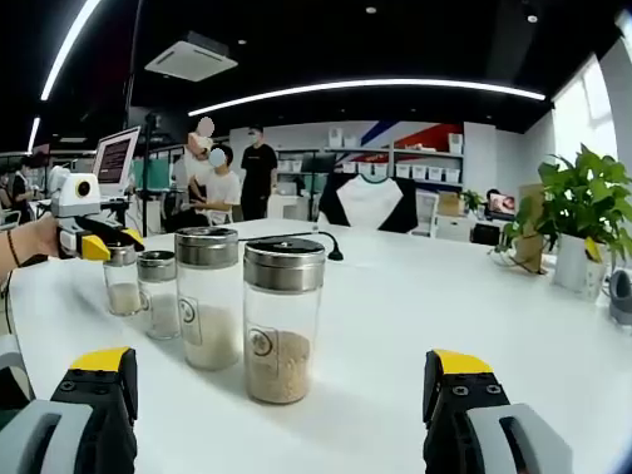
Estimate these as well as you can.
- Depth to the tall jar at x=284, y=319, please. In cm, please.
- It's roughly 15.7 centimetres from the lens.
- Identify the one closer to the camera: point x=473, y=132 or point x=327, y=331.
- Point x=327, y=331 is closer.
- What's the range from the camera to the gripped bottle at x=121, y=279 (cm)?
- Approximately 24.6 centimetres.
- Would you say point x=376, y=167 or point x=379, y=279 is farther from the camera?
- Looks like point x=376, y=167.
